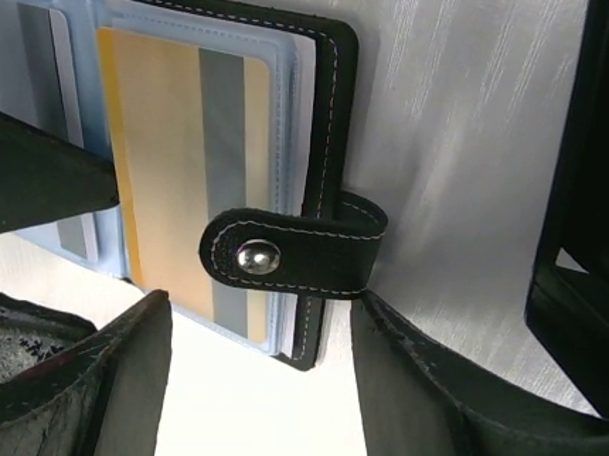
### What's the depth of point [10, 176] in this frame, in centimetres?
Around 15.9 cm.

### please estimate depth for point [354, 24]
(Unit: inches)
4.6 in.

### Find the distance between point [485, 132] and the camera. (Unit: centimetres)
Depth: 11.5 cm.

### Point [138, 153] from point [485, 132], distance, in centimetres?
My estimate is 9.2 cm.

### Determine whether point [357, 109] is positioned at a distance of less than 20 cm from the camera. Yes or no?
Yes.

